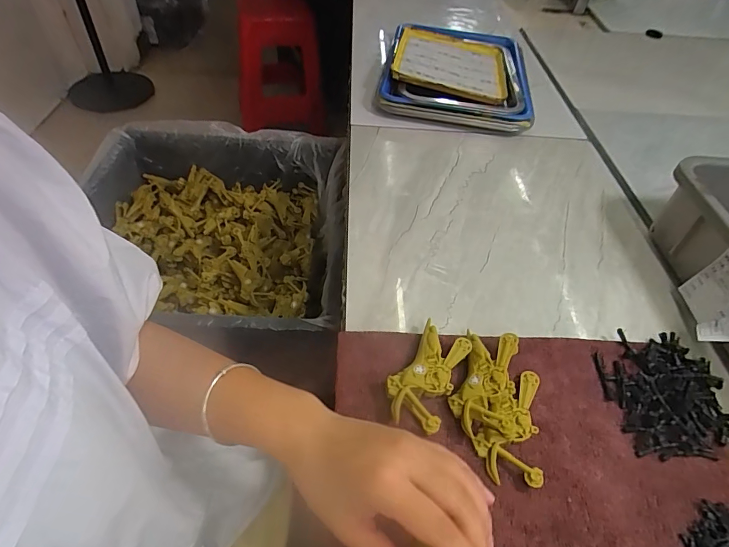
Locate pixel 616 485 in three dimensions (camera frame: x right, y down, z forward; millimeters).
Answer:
(198, 167, 325)

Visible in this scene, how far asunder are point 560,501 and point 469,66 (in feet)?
2.370

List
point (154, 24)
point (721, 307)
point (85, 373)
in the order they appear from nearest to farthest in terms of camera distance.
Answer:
point (85, 373) → point (721, 307) → point (154, 24)

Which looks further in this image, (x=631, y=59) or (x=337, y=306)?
(x=631, y=59)

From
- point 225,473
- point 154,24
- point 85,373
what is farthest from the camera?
point 154,24

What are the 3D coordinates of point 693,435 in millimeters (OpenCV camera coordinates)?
(275, 135, 347)

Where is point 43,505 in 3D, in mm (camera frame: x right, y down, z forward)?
(-139, 100, 179)

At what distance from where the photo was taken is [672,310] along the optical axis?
1.444ft

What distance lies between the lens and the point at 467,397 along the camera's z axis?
13.63 inches

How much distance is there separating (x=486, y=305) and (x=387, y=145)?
31.9 cm

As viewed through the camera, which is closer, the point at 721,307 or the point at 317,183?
the point at 721,307

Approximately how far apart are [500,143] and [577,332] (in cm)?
35.3

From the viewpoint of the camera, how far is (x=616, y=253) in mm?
510

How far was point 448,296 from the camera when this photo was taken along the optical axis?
0.448 meters

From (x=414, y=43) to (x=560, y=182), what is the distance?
40.3 centimetres

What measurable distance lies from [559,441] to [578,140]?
512 millimetres

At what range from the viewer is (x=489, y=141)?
0.666 metres

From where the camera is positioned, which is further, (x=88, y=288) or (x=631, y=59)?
(x=631, y=59)

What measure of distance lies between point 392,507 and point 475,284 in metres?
0.288

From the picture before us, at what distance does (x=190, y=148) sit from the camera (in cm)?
78.0

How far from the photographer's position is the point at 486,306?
448 mm

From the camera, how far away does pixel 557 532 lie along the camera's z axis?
30.3cm

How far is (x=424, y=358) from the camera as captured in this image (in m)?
0.373
